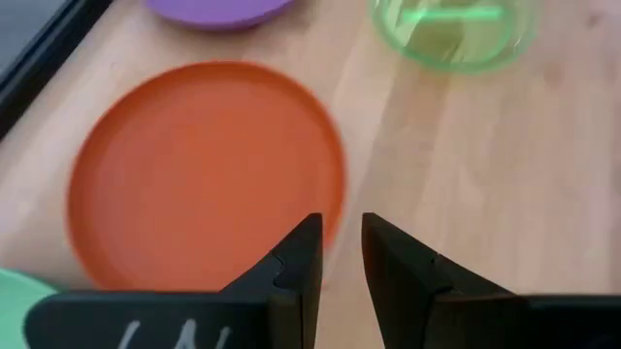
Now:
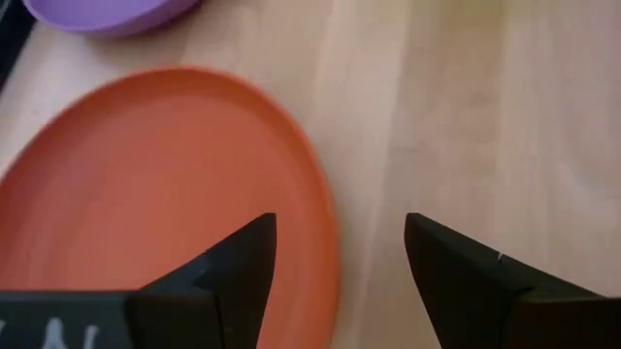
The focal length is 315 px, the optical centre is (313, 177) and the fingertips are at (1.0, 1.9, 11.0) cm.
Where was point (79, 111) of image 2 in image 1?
[168, 77]
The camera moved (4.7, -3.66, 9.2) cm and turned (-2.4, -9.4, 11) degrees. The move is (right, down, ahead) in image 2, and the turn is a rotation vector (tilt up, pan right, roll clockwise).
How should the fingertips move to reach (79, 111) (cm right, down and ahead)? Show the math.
Same point in image 1: (168, 77)
Lens distortion: small
With the camera's turn undone = (168, 77) rotated by (2.4, 9.4, -11) degrees = (209, 93)
Shift in x = 209 - 79 = 130 px
Pixels from centre = 209 - 313 = -104 px
Depth = (focal length * move right - pixels from centre * move ahead) / shift = (315 * 4.7 - (-104) * 9.2) / 130 = (1480.5 - (-956.8)) / 130 = 2437.3 / 130 = 18.7 cm
Right of the camera ~ -14.1 cm
Down from the camera ~ -4.0 cm
From the fingertips = (right, down, depth) - fingertips = (-14.1, -4.0, 18.7) - (1.0, 1.9, 11.0) = (-15.1, -5.9, 7.7) cm
Between the fingers? no
